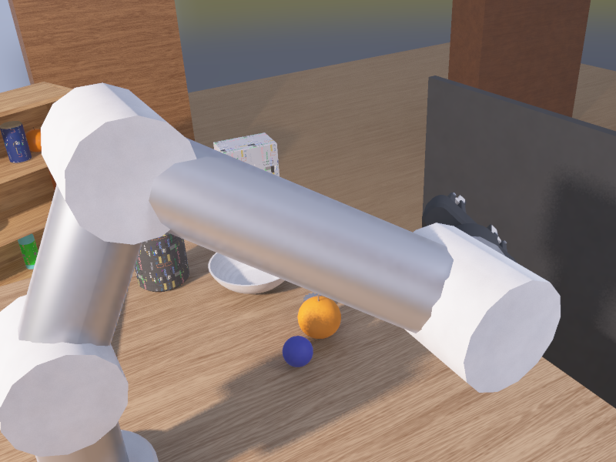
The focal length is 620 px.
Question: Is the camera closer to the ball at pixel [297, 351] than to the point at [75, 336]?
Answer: no

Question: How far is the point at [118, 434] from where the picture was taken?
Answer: 25.3 in

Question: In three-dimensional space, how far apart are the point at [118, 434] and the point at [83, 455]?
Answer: 1.8 in

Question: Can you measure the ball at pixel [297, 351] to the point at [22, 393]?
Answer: 15.2 in

